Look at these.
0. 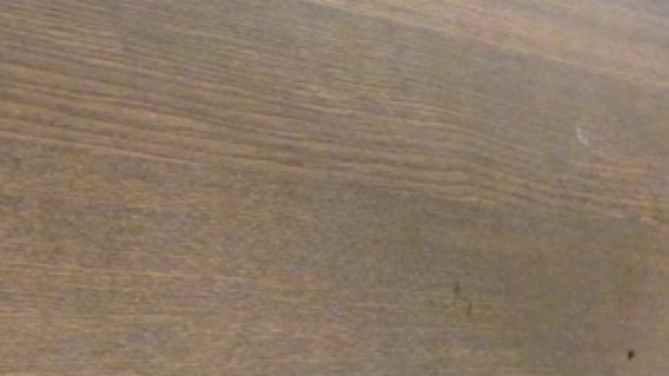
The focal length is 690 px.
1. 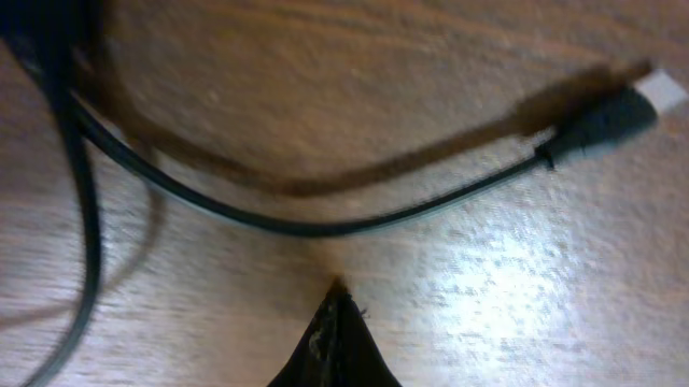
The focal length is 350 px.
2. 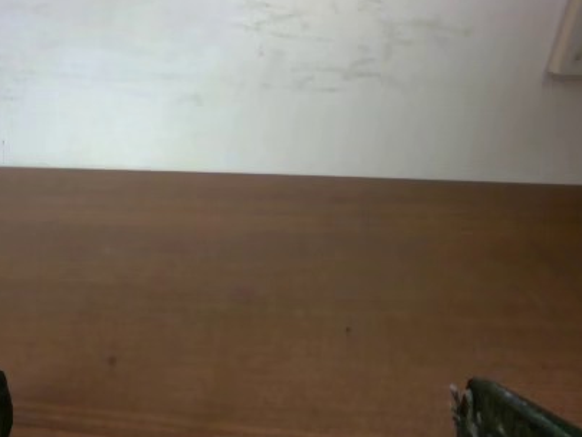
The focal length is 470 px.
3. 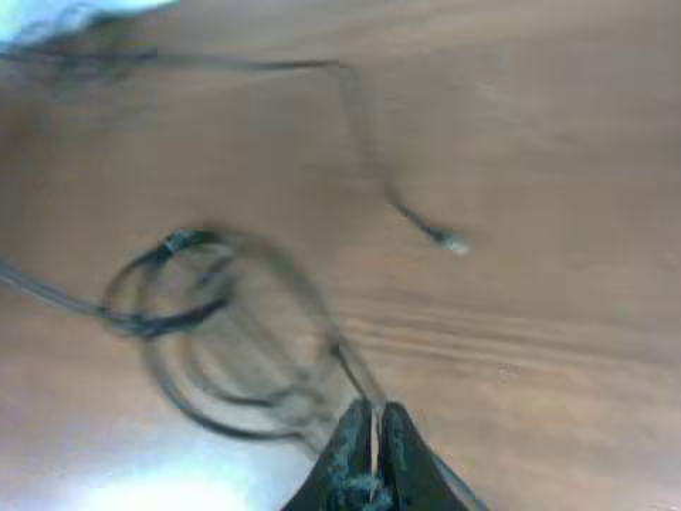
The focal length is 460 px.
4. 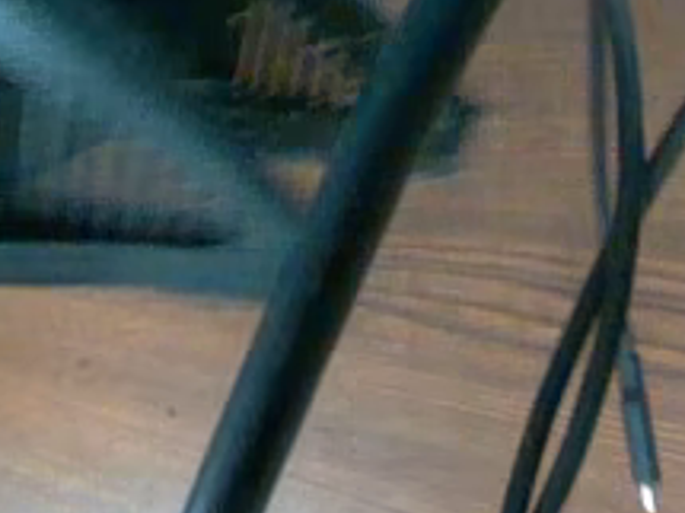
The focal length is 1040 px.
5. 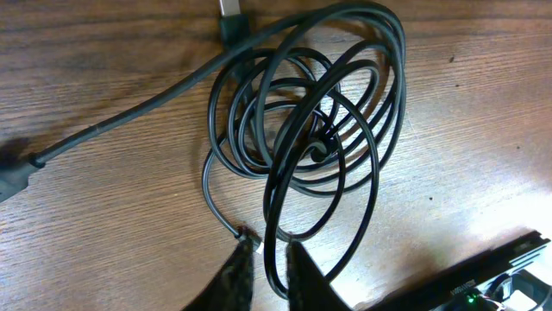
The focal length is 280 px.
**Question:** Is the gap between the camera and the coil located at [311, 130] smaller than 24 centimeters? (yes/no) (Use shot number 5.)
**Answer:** Yes.

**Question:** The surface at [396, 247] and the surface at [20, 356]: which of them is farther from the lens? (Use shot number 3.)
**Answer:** The surface at [20, 356].

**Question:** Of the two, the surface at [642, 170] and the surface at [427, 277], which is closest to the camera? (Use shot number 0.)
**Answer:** The surface at [427, 277].

